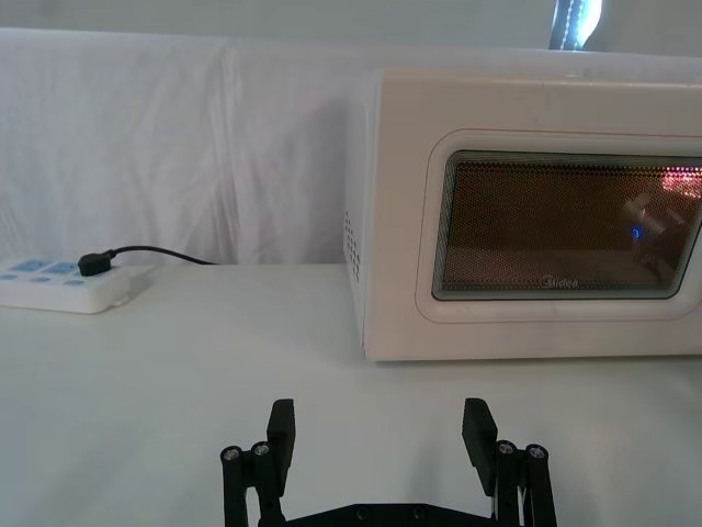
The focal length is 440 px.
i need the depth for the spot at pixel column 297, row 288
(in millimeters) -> 557
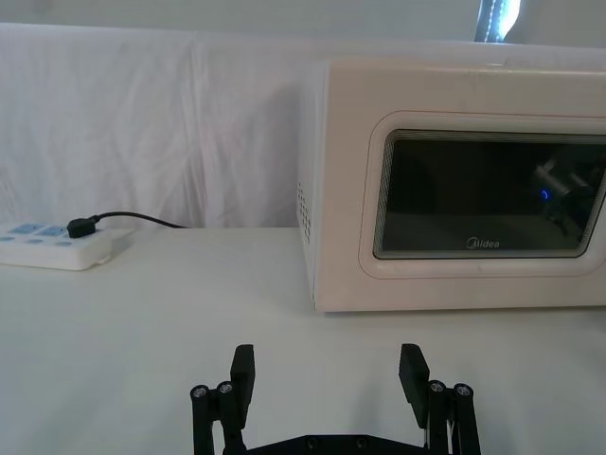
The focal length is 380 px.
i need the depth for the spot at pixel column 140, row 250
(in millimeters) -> 533
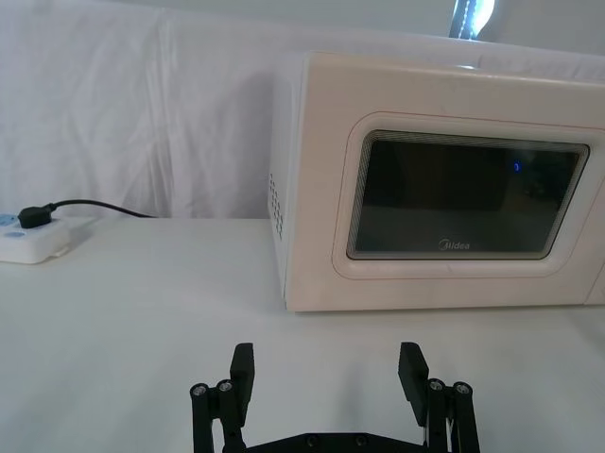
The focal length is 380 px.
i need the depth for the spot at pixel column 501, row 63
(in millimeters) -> 655
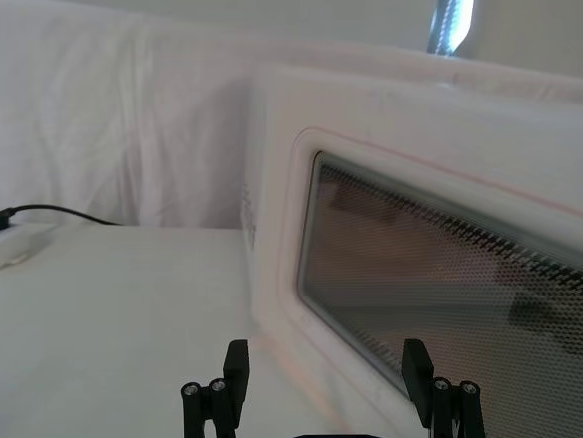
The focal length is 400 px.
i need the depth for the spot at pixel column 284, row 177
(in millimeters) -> 327
